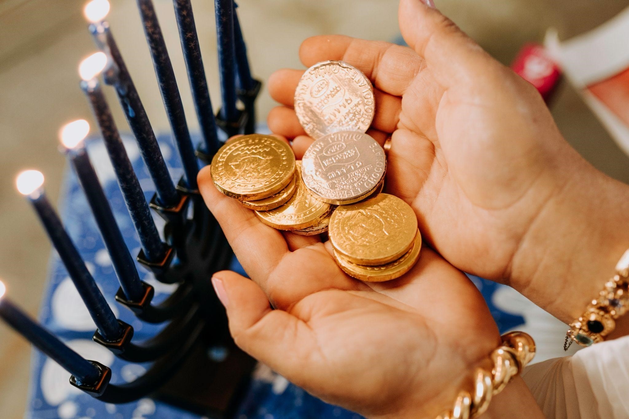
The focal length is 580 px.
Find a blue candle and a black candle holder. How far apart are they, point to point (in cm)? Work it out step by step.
Blue candle: at (133, 111), depth ~ 35.6 cm
Black candle holder: at (183, 324), depth ~ 48.5 cm
Gap in the image plane ~ 15.7 cm
Depth gap = 48.5 - 35.6 = 12.9 cm
Distance = sqrt(gap in the image plane**2 + depth gap**2) = sqrt(15.7**2 + 12.9**2) = 20.3 cm
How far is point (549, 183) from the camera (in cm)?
42.4
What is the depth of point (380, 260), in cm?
43.5
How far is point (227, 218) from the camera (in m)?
0.459
